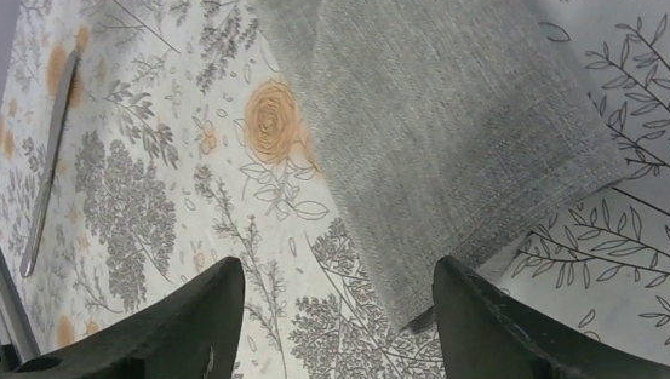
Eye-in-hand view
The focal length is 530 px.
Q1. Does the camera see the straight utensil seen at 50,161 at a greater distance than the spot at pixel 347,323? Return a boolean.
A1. true

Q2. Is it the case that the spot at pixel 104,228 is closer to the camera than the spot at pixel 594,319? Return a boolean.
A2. false

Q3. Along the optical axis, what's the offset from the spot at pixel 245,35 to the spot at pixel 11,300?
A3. roughly 26.1 cm

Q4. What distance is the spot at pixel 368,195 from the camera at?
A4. roughly 18.4 cm

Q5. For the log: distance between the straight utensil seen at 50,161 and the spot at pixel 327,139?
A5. roughly 33.8 cm

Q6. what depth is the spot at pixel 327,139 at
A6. roughly 19.4 cm

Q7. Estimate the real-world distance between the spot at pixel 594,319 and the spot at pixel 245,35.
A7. roughly 20.0 cm

